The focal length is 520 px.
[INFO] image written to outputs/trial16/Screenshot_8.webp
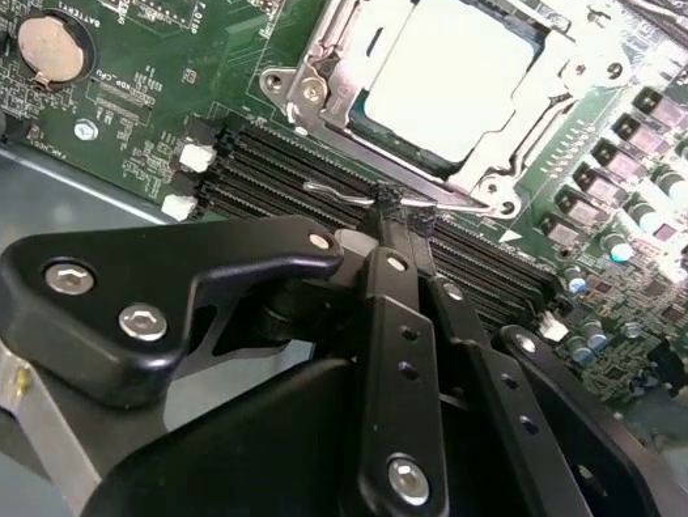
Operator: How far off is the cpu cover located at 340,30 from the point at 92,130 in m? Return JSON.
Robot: {"estimate_m": 0.093}
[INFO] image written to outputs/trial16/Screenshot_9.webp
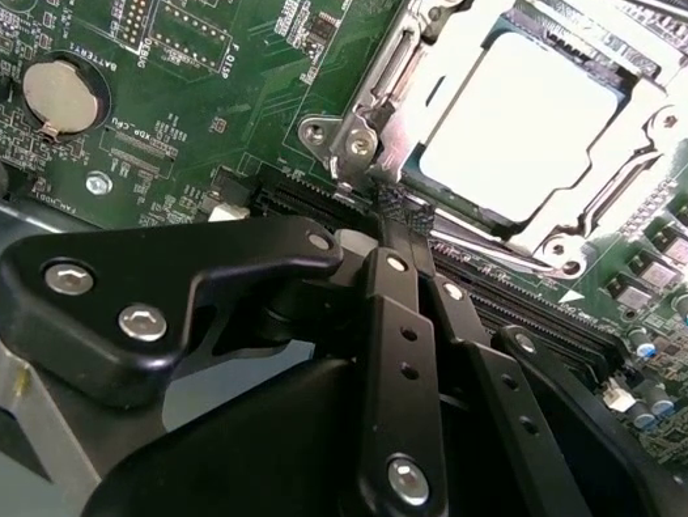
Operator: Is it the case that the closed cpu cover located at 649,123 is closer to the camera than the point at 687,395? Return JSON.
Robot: {"estimate": true}
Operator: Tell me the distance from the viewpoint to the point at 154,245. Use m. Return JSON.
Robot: {"estimate_m": 0.087}
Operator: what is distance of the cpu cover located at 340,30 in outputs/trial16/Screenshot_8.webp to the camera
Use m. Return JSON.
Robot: {"estimate_m": 0.155}
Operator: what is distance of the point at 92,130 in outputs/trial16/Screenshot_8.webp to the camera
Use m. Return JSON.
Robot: {"estimate_m": 0.181}
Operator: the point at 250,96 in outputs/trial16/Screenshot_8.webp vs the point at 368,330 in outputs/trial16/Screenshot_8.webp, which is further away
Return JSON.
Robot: {"estimate": "point at 250,96 in outputs/trial16/Screenshot_8.webp"}
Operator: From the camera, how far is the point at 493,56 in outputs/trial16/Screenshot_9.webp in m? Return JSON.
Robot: {"estimate_m": 0.128}
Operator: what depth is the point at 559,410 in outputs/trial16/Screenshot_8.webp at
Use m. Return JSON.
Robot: {"estimate_m": 0.101}
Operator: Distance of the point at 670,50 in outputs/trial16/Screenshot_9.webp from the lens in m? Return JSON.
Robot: {"estimate_m": 0.131}
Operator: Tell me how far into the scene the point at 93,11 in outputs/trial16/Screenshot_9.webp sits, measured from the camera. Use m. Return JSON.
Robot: {"estimate_m": 0.135}
